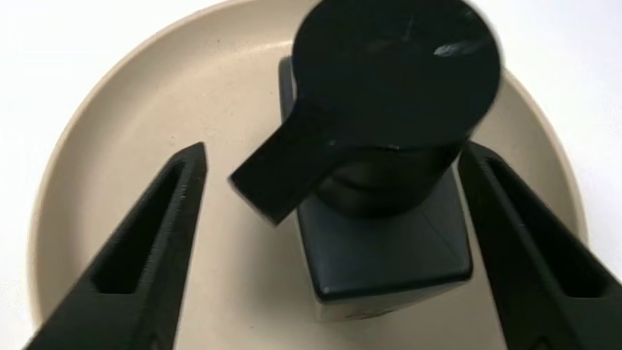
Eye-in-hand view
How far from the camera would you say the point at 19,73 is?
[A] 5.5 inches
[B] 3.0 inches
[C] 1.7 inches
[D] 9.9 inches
D
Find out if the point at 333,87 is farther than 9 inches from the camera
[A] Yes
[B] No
B
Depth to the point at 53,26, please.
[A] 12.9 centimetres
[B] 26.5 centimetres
B
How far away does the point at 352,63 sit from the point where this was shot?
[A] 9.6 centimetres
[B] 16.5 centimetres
A
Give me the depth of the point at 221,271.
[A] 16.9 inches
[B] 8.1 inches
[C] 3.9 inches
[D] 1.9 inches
B
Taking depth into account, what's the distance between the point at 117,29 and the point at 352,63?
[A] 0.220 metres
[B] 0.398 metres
A
